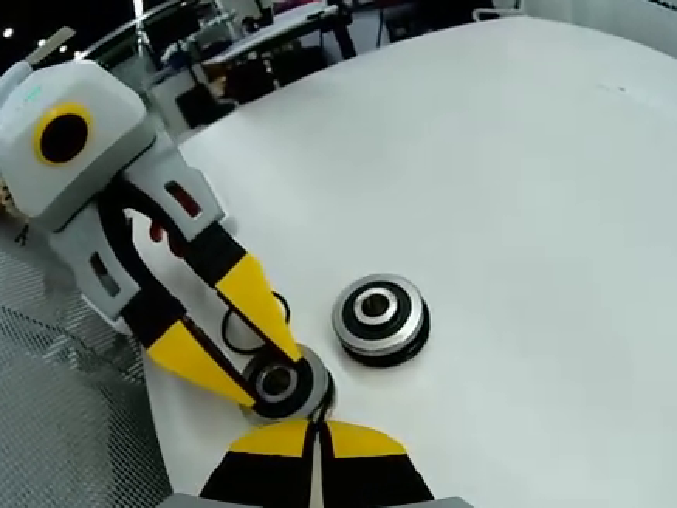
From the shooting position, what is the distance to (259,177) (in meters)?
0.303

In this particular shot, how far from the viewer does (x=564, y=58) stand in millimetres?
373

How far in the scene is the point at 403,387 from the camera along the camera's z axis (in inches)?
5.19

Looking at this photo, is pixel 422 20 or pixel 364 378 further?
pixel 422 20

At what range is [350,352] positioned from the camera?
5.58 inches

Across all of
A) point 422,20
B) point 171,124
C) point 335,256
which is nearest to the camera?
point 335,256

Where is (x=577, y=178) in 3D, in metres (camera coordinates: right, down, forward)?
(0.173, -0.054, 0.186)

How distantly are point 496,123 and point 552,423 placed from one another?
0.257 meters

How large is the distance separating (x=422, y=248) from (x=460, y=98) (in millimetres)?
235

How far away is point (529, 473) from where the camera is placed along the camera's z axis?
0.291ft

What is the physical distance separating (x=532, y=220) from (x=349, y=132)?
8.19 inches

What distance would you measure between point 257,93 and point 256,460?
336.5 cm

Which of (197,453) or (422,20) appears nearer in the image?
(197,453)

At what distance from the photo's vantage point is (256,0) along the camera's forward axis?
3.614 meters

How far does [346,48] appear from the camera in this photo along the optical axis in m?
0.675

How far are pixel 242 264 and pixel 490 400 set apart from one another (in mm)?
119

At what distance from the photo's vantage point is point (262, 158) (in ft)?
1.099

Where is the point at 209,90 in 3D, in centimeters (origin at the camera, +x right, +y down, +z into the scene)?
(-130.9, -171.1, 291.4)

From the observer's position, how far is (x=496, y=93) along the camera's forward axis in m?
0.310

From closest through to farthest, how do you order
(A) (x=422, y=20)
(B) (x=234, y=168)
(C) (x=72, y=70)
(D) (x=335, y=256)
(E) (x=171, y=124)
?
1. (C) (x=72, y=70)
2. (D) (x=335, y=256)
3. (B) (x=234, y=168)
4. (A) (x=422, y=20)
5. (E) (x=171, y=124)

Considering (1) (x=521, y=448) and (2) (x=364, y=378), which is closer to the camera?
(1) (x=521, y=448)

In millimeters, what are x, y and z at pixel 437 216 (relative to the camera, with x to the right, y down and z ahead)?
(63, -24, 199)

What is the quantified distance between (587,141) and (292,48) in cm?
258.0
